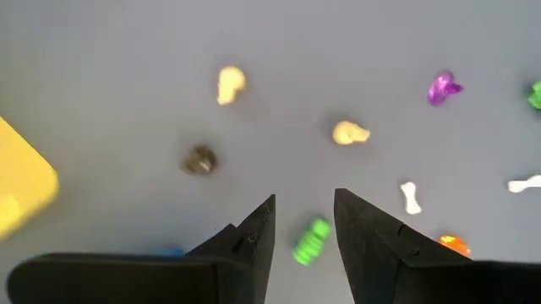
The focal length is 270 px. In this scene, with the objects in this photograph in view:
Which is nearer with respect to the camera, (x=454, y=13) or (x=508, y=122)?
(x=454, y=13)

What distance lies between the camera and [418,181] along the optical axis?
0.21 m

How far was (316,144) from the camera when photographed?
0.649 ft

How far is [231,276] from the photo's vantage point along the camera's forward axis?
1.56 inches

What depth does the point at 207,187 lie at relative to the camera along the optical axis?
0.20 metres

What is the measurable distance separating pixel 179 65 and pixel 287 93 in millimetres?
74

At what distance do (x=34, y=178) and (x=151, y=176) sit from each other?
67mm

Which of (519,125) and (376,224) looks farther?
(519,125)

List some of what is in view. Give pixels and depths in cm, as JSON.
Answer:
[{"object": "green trinket", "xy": [312, 241], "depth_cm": 19.8}]

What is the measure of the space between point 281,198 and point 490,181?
16.8cm

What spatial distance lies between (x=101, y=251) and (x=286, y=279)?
0.14m

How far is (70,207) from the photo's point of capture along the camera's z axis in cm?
19.5

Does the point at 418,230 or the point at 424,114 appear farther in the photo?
the point at 418,230

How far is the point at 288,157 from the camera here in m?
0.20

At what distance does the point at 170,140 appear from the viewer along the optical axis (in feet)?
0.62

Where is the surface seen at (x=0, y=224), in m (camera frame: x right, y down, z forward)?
(-0.151, 0.038, 0.150)

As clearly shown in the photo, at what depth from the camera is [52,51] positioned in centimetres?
17.1

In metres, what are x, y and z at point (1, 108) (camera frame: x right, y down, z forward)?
(-0.177, -0.030, 0.176)
